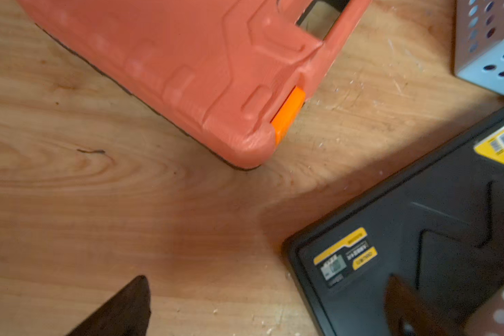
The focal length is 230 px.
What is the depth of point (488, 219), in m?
0.161
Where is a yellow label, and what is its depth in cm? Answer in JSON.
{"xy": [370, 253], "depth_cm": 14.4}
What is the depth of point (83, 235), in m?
0.146
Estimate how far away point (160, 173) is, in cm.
16.2
